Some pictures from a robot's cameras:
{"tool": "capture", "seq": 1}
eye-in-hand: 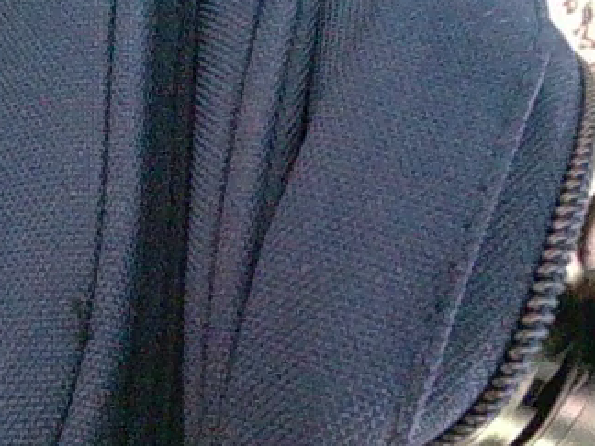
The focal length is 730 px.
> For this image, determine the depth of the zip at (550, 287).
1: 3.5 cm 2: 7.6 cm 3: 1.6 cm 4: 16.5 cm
2
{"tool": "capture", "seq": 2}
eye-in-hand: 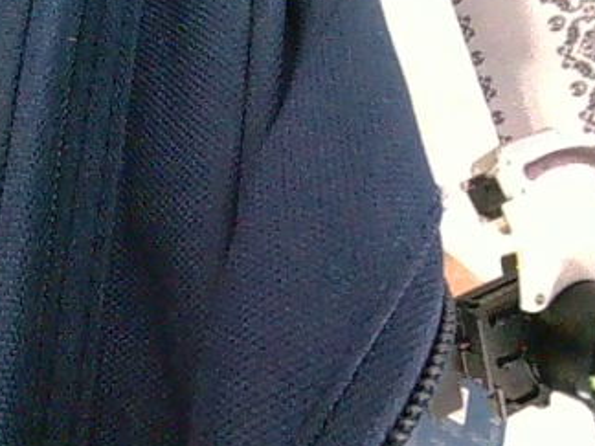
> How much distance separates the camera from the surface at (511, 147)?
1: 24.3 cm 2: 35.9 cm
2
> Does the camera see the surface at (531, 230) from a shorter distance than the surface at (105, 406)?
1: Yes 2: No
2
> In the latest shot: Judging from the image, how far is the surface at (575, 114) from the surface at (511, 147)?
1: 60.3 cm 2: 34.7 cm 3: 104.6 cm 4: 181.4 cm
2
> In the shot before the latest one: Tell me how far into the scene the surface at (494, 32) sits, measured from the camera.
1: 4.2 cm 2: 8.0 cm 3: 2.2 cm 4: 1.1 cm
2
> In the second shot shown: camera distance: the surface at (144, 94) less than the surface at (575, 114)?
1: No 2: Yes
2
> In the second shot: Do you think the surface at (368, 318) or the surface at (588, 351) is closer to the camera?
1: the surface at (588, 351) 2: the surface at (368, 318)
2
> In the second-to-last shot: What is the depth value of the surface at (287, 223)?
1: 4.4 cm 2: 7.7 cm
2
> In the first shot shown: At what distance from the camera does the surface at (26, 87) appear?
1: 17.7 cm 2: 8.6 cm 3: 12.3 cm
2
